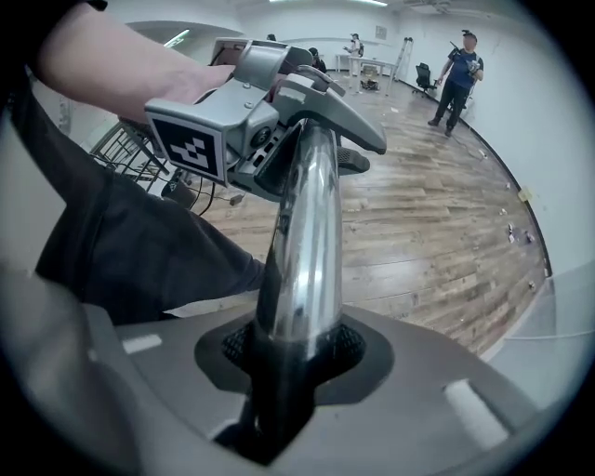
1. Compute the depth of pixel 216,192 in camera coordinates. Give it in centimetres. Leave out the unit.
113.3
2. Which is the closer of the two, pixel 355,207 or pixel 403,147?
pixel 355,207
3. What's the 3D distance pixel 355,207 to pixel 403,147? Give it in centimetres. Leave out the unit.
108.8
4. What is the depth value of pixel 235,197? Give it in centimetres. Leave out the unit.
107.5
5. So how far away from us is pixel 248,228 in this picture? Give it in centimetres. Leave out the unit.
94.3
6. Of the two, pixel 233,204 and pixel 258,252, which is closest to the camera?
pixel 258,252
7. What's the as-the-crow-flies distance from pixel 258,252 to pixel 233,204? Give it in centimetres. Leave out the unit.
47.5
